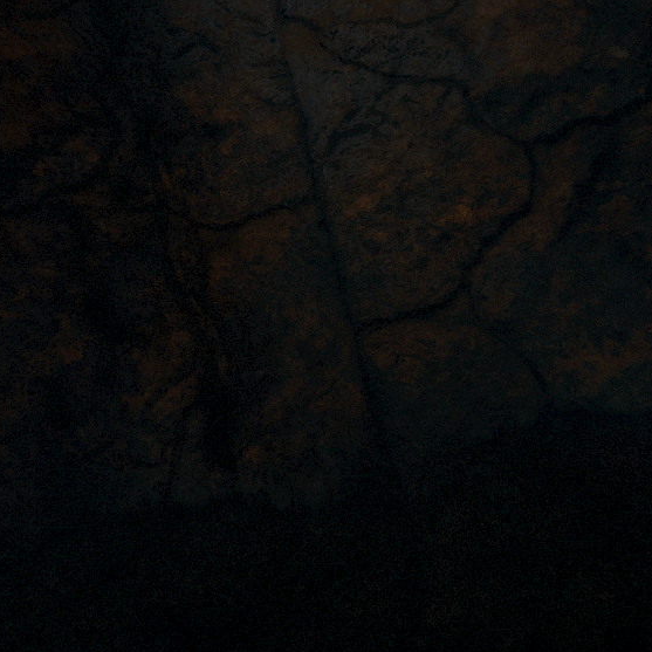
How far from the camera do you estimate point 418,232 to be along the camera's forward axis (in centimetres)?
332

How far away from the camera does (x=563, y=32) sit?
3303mm

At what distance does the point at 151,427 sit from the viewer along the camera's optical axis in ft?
11.5

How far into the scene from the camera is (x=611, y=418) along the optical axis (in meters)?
2.96

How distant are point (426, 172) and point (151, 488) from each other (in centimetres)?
374

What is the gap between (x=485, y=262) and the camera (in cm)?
339

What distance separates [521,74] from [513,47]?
23cm

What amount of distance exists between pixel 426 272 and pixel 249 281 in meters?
1.59

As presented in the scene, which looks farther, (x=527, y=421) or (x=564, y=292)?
(x=564, y=292)

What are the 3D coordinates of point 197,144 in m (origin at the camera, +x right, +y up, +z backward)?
(-1.17, 1.64, -3.30)

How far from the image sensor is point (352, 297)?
11.3ft

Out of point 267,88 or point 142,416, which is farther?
point 142,416

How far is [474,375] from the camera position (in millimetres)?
3049

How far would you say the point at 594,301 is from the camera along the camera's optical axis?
339 centimetres

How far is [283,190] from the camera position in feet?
11.2

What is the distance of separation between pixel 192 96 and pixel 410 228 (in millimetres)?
2242

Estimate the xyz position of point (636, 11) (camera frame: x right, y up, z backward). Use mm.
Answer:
(2673, 2723, -3257)

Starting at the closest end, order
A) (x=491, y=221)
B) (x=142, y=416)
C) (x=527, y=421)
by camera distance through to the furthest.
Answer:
(x=527, y=421)
(x=491, y=221)
(x=142, y=416)

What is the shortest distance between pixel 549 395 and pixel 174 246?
3.45 m

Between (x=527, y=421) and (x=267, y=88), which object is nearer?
(x=527, y=421)

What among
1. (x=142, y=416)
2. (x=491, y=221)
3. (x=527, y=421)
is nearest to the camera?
(x=527, y=421)

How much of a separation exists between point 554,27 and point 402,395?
347 cm

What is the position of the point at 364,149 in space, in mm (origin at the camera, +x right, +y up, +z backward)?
(343, 1589, -3330)
